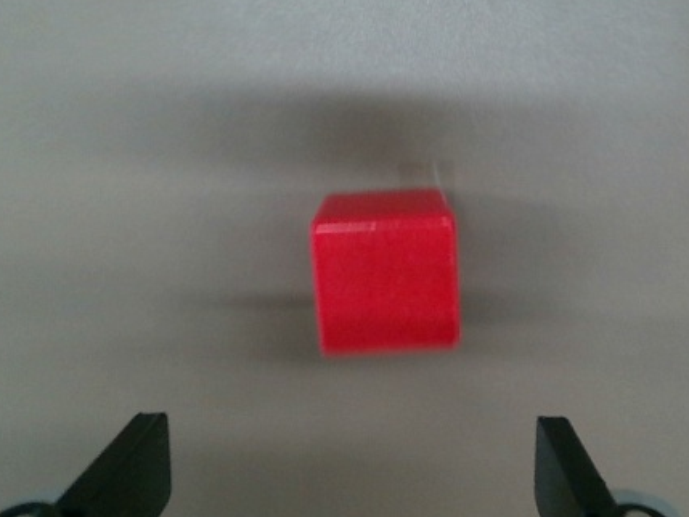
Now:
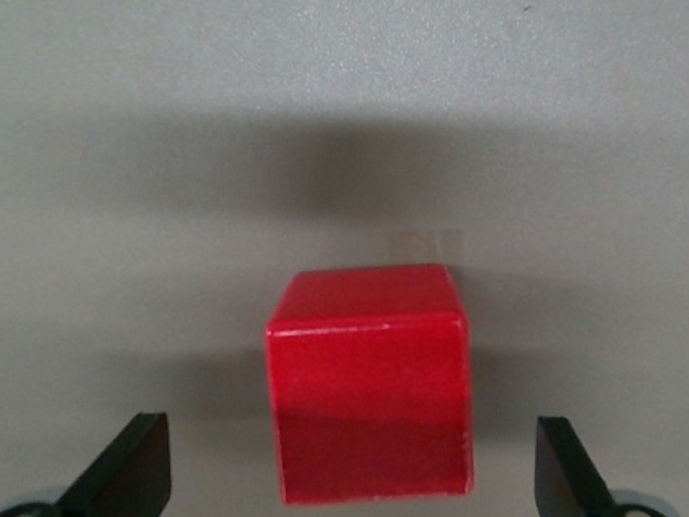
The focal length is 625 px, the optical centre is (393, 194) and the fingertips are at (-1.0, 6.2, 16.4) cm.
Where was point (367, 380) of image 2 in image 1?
[383, 264]
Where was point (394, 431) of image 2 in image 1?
[402, 300]
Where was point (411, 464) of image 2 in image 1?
[414, 325]
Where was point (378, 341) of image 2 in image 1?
[390, 236]
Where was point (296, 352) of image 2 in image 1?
[331, 244]
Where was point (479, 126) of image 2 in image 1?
[467, 81]
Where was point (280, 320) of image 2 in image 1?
[319, 222]
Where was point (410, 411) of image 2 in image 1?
[413, 287]
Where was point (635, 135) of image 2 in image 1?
[588, 88]
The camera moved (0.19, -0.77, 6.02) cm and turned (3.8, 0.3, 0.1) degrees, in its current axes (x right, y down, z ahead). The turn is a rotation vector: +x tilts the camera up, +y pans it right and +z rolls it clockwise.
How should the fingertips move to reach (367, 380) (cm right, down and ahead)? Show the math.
Same point in image 1: (383, 264)
Lens distortion: small
Without the rotation = (383, 264) rotated by (-3.8, -0.3, -0.1) degrees = (380, 306)
Disparity in y = 306 - 380 = -74 px
Pixels from centre = 306 - 194 = 112 px
Depth = (focal length * move down - pixels from centre * move ahead) / disparity = (625 * (-0.77) - 112 * 6.02) / (-74) = (-481.25 - 674.24) / (-74) = -1155.49 / (-74) = 15.6 cm
Right of the camera = (x - centre x) * depth / focal length = (367 - 393) * 15.6 / 625 = -0.6 cm
Down from the camera = (y - centre y) * depth / focal length = (380 - 194) * 15.6 / 625 = 4.6 cm
From the fingertips = (right, down, depth) - fingertips = (-0.6, 4.6, 15.6) - (-1.0, 6.2, 16.4) = (0.4, -1.6, -0.8) cm
Between the fingers? maybe
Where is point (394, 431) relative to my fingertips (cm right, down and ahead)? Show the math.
Same point in image 1: (402, 300)
Lens distortion: small
Without the rotation = (402, 300) rotated by (-3.8, -0.3, -0.1) degrees = (399, 343)
Disparity in y = 343 - 431 = -88 px
Pixels from centre = 343 - 194 = 149 px
Depth = (focal length * move down - pixels from centre * move ahead) / disparity = (625 * (-0.77) - 149 * 6.02) / (-88) = (-481.25 - 896.98) / (-88) = -1378.23 / (-88) = 15.7 cm
Right of the camera = (x - centre x) * depth / focal length = (394 - 393) * 15.7 / 625 = 0.0 cm
Down from the camera = (y - centre y) * depth / focal length = (431 - 194) * 15.7 / 625 = 6.0 cm
From the fingertips = (right, down, depth) - fingertips = (0.0, 6.0, 15.7) - (-1.0, 6.2, 16.4) = (1.0, -0.2, -0.7) cm
Between the fingers? yes
